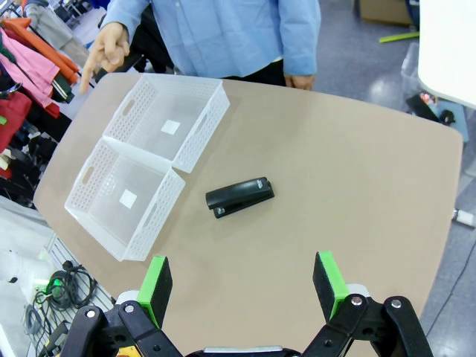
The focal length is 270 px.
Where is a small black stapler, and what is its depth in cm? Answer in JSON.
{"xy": [227, 200], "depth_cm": 46.4}
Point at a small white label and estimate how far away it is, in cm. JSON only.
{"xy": [171, 126], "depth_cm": 65.9}
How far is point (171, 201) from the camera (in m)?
0.550
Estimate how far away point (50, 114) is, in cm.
158.3
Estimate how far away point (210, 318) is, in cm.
43.9
